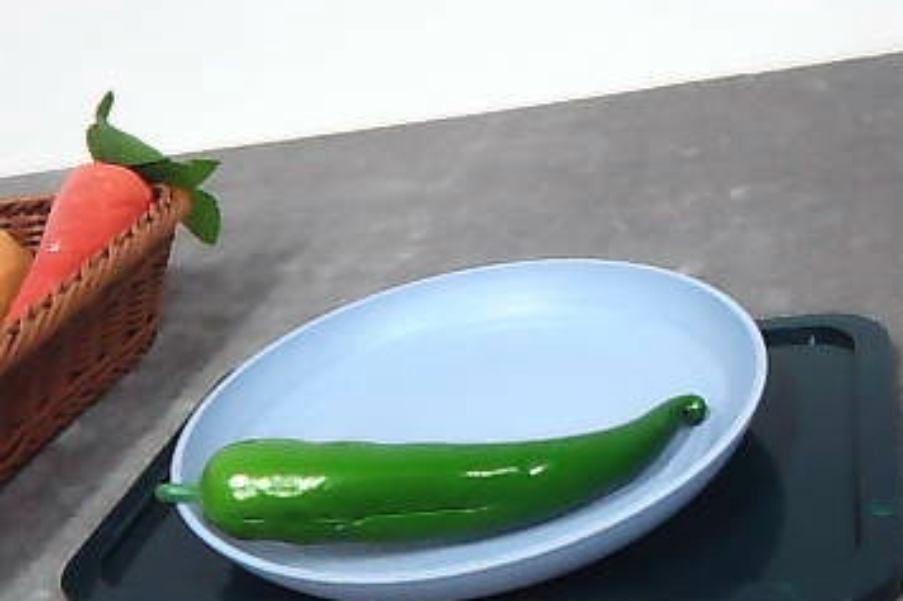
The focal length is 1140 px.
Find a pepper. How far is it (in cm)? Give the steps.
Pixel: (303, 493)
Edges: (202, 504), (652, 459)
Span in pixels = sqrt((652 - 202)**2 + (504 - 459)**2) = 452 px
True span ~ 13.7 cm
Depth = focal length * true span / span in pixels = 1140 * 13.7 / 452 = 34.6 cm
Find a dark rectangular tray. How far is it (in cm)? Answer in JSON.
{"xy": [795, 538], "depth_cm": 32.8}
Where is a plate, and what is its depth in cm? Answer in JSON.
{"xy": [551, 343], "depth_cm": 43.6}
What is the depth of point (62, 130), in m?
0.811
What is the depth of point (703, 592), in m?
0.314
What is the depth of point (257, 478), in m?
0.335
